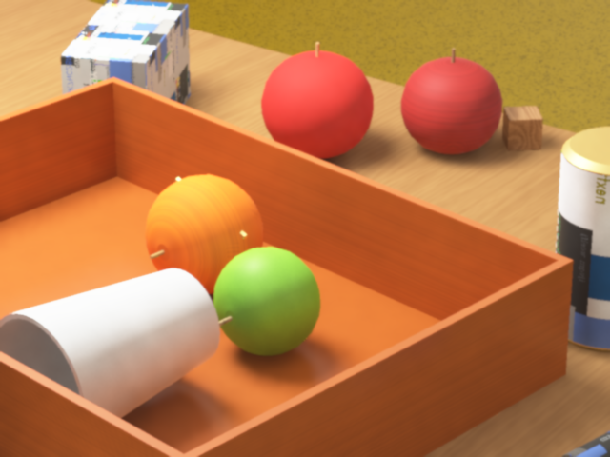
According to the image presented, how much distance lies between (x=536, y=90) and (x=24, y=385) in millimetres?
2851

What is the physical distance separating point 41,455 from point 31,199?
1.176 ft

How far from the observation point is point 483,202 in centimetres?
140.8

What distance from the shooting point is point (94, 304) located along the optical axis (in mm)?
1106

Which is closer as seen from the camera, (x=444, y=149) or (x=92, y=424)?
(x=92, y=424)

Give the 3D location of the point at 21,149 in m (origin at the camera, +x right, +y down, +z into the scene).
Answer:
(-0.190, -0.053, 1.366)

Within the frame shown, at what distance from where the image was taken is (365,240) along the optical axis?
1.27 metres

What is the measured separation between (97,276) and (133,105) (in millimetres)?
152

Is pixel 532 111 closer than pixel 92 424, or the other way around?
pixel 92 424

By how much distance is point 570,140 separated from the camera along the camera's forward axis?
119.8 cm

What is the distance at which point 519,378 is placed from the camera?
1161mm

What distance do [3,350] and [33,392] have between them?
0.280 feet

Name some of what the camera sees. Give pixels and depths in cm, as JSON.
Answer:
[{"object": "cube", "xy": [522, 129], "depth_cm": 147.9}]

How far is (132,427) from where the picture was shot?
1000 mm

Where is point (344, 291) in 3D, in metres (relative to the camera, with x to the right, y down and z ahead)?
(0.025, 0.040, 1.282)

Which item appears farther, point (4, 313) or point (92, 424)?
point (4, 313)

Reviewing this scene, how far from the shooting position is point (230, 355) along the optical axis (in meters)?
1.21

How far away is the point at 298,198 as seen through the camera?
1307 millimetres
